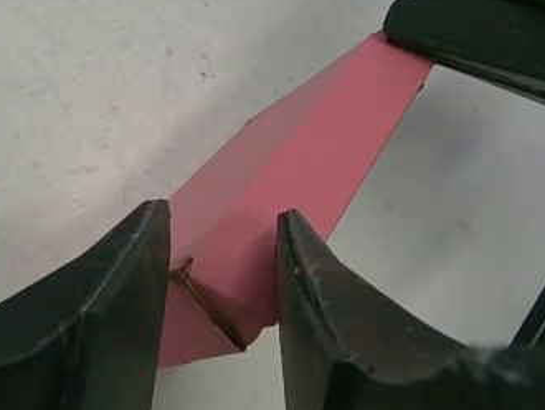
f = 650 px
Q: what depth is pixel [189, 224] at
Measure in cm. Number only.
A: 17.8
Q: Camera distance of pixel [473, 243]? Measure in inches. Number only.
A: 13.8
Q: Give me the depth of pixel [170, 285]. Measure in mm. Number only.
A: 151
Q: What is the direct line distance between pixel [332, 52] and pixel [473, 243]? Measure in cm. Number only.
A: 12.5
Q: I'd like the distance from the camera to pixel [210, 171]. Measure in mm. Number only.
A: 232
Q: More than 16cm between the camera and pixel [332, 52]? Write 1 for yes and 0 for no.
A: 1
